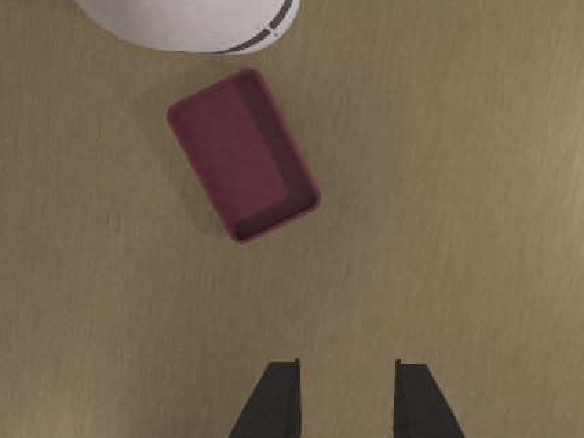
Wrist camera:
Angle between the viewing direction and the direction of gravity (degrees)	14
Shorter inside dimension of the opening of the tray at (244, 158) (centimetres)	4.2
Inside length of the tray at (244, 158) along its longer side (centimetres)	6.7
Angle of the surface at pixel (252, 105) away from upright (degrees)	90
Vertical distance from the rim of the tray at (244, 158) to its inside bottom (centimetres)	0.8
